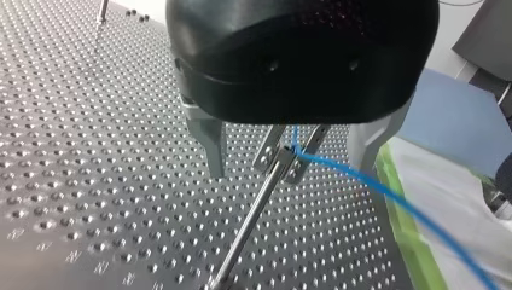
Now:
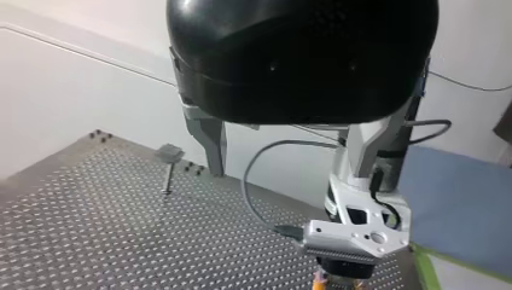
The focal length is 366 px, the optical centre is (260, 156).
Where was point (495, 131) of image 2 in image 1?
[454, 49]
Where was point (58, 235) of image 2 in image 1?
out of view
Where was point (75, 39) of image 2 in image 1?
out of view
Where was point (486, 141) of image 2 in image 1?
[443, 61]
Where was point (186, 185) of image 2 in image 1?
[127, 23]
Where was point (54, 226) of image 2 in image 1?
out of view
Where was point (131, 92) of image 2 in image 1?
out of view
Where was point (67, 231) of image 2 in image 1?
out of view
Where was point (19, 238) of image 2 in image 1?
out of view
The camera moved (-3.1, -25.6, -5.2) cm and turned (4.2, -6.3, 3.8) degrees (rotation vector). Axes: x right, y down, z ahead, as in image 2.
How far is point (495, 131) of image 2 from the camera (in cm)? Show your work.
Match in image 1: (454, 49)
Lens distortion: small
Corrected for the turn = (454, 49) rotated by (-4.2, 6.3, -3.8) degrees = (497, 57)
Shift in y = 57 - 131 = -74 px
Pixels from centre = 57 - 156 = -99 px
Depth = (focal length × move down - pixels from centre × move ahead) / shift = (366 × (-25.6) - (-99) × (-5.2)) / (-74) = (-9369.6 - 514.8) / (-74) = -9884.4 / (-74) = 133.6 cm
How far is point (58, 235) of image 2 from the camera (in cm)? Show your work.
Match in image 1: out of view, so can't triangulate
Depth ≈ 58.7 cm
